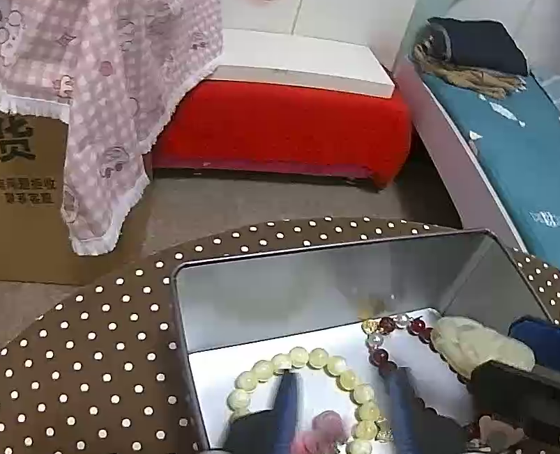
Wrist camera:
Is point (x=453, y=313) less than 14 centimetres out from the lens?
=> no
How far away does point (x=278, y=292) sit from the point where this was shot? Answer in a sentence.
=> The camera is separated from point (x=278, y=292) by 17.1 centimetres.
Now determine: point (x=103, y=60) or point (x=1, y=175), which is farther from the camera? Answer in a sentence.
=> Out of point (x=103, y=60) and point (x=1, y=175), the one further from the camera is point (x=1, y=175).
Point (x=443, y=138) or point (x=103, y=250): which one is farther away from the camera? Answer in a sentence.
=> Of point (x=443, y=138) and point (x=103, y=250), the more remote from the camera is point (x=443, y=138).
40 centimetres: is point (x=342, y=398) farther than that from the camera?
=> no
